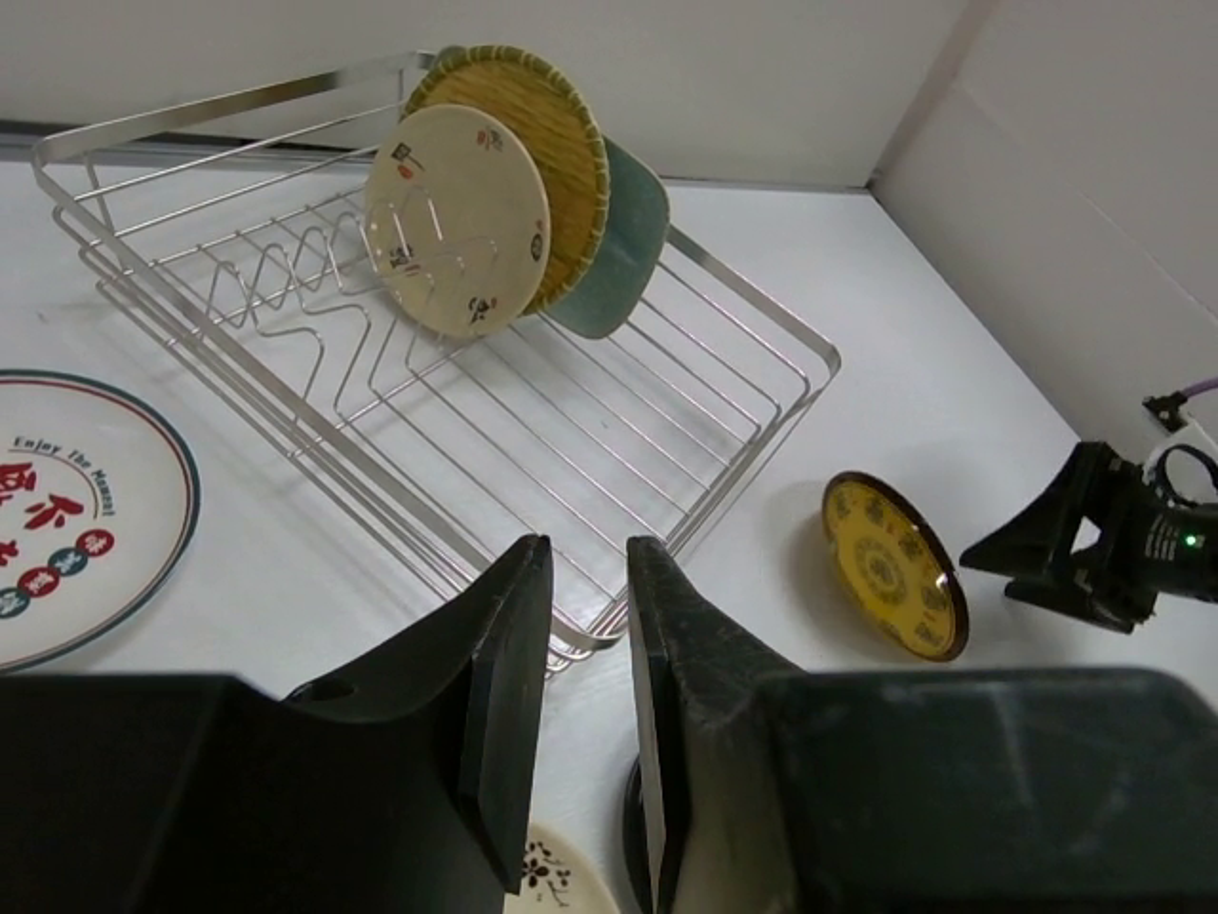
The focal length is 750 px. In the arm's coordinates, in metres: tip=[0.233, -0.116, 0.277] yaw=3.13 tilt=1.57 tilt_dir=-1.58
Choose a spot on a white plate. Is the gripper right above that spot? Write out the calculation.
White plate: at (99, 480)
Where the gripper would land: (418, 846)
Offset right in the picture ≈ -0.198 m
Offset up in the picture ≈ 0.165 m
Picture right, in the arm's axes = (cos(yaw), sin(yaw)) = (cos(3.13), sin(3.13)) = (-1.000, 0.012)
Picture up, in the arm's axes = (-sin(yaw), cos(yaw)) = (-0.012, -1.000)
Move = offset right × picture right + offset up × picture up = -0.198 × (-1.000, 0.012) + 0.165 × (-0.012, -1.000) = (0.196, -0.167) m
New position = tip + move = (0.233, -0.116) + (0.196, -0.167) = (0.429, -0.283) m
Distance to move = √(0.196² + (-0.167)²) = 0.257 m
Lined up (within 0.02 m)? 0.257 ≥ 0.02, so no
